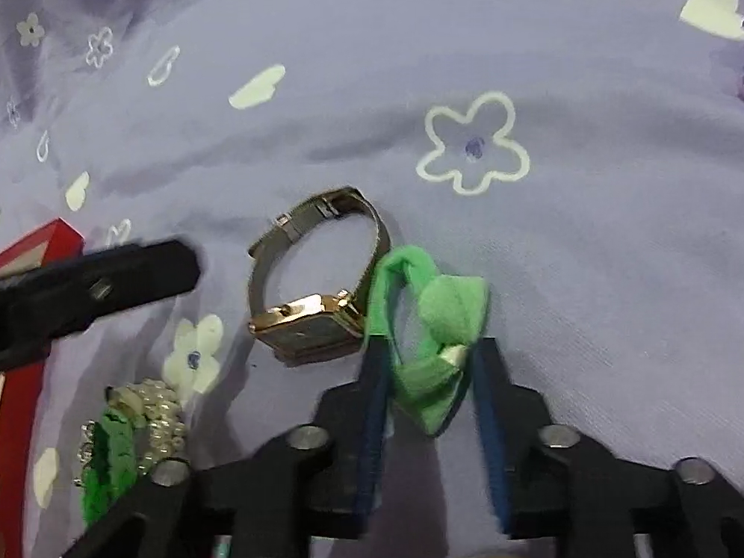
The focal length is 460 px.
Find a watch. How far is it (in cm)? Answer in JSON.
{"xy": [320, 327], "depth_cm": 14.2}
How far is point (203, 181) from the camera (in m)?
0.225
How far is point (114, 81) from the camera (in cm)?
34.2
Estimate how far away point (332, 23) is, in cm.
24.5
